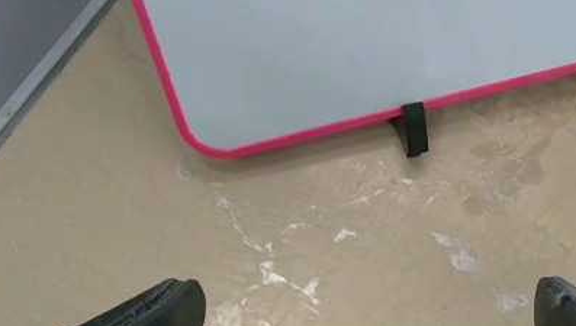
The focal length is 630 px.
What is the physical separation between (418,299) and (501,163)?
102 mm

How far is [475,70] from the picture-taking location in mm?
362

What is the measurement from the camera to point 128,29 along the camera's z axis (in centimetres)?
44.6

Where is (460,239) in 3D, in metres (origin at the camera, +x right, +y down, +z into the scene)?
(0.104, 0.046, 0.362)

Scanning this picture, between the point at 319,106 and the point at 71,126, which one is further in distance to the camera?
the point at 71,126

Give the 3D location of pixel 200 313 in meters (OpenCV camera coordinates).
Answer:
(-0.020, 0.036, 0.154)

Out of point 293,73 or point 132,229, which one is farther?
point 132,229

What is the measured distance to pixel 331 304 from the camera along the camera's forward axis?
0.357 meters

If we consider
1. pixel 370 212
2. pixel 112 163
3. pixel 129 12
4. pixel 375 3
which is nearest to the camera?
pixel 375 3

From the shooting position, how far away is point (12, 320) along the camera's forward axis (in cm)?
37.7

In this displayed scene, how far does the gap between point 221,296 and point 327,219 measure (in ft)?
0.248

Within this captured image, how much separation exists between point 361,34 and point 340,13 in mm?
17

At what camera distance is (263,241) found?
37.7cm

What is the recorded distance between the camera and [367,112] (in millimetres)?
370

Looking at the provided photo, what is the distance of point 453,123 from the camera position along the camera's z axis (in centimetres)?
39.1

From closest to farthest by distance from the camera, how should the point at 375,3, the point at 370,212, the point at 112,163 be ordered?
the point at 375,3 → the point at 370,212 → the point at 112,163

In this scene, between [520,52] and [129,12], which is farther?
[129,12]

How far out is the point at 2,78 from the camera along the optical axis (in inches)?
17.94

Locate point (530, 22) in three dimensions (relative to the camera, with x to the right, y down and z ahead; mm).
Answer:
(143, -84, 352)

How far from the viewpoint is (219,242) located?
0.380 metres

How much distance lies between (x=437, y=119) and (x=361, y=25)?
3.31 inches

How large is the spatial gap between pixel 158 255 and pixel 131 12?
0.571 ft

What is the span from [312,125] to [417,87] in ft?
0.216
